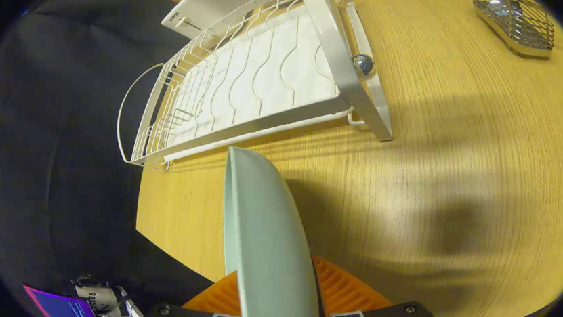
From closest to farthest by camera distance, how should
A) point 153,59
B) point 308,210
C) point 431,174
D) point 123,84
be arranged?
point 431,174
point 308,210
point 123,84
point 153,59

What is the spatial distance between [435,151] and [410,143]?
0.024 meters

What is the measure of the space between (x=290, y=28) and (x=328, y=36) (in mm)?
248

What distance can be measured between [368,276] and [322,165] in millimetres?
121

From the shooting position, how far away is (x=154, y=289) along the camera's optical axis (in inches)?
28.40

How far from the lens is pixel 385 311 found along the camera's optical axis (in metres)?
0.058

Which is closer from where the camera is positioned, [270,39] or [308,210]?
[308,210]

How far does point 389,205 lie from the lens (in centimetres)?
15.7

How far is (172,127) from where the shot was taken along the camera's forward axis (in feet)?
1.389

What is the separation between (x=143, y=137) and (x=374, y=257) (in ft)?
1.410

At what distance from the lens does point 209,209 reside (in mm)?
287

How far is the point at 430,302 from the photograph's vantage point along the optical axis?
10.4 cm

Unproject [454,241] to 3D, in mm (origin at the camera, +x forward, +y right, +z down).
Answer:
(114, 126, 67)

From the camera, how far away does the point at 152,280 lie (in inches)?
28.85

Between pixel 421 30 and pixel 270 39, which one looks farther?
pixel 270 39

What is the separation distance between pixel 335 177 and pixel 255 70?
0.227 m

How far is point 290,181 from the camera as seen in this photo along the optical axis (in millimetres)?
221

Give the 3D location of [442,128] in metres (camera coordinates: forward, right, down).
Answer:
(0.146, 0.130, -0.031)

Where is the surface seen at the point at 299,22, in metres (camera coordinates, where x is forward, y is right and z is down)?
(0.290, 0.026, -0.249)

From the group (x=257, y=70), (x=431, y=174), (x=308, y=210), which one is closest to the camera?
(x=431, y=174)

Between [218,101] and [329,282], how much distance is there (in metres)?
0.334

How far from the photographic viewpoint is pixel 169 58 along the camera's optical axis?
81.9 cm

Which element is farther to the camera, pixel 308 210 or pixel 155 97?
pixel 155 97
